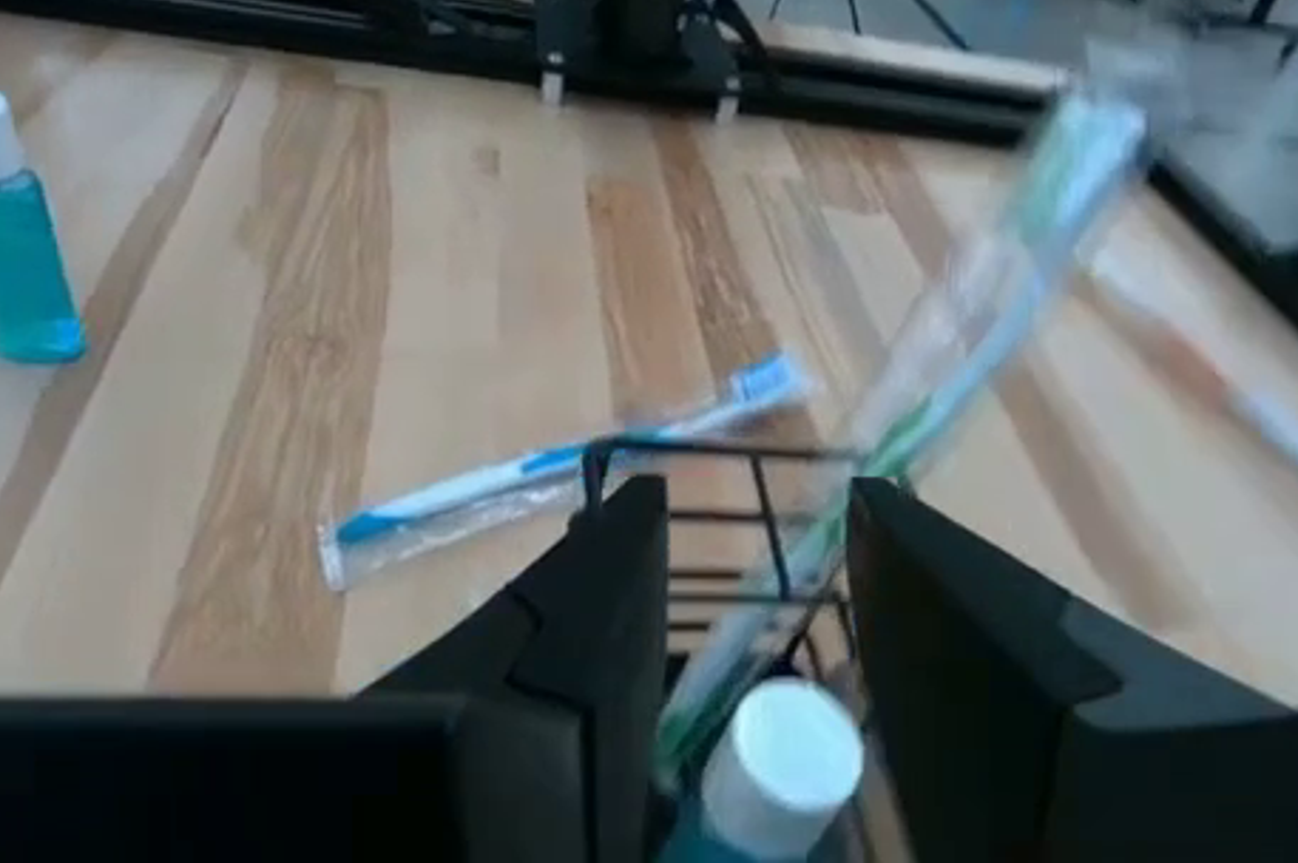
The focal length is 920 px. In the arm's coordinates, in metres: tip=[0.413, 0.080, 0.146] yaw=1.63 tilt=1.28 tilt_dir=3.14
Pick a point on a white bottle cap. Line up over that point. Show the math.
White bottle cap: pixel (776, 756)
Going straight down, the gripper lands: below the image
Offset right in the image ~ 0.018 m
Offset up in the image ~ 0.003 m
Image right, in the arm's axes = (cos(yaw), sin(yaw)) = (cos(1.63), sin(1.63)) = (-0.059, 0.998)
Image up, in the arm's axes = (-sin(yaw), cos(yaw)) = (-0.998, -0.059)
Move = offset right * image right + offset up * image up = 0.018 * (-0.059, 0.998) + 0.003 * (-0.998, -0.059) = (-0.004, 0.018) m
Goal = tip + move = (0.413, 0.080) + (-0.004, 0.018) = (0.409, 0.098) m
Distance to move = sqrt((-0.004)**2 + 0.018**2) = 0.018 m
Lined up before moving (within 0.02 m)? 0.018 < 0.02, so yes
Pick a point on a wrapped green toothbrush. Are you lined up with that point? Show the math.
Wrapped green toothbrush: pixel (984, 308)
Going straight down, the gripper lands: below the image
Offset right in the image ~ 0.055 m
Offset up in the image ~ 0.075 m
Image right, in the arm's axes = (cos(yaw), sin(yaw)) = (cos(1.63), sin(1.63)) = (-0.059, 0.998)
Image up, in the arm's axes = (-sin(yaw), cos(yaw)) = (-0.998, -0.059)
Move = offset right * image right + offset up * image up = 0.055 * (-0.059, 0.998) + 0.075 * (-0.998, -0.059) = (-0.078, 0.050) m
Goal = tip + move = (0.413, 0.080) + (-0.078, 0.050) = (0.335, 0.130) m
Distance to move = sqrt((-0.078)**2 + 0.050**2) = 0.093 m
Lined up (within 0.02 m)? 0.093 >= 0.02, so no
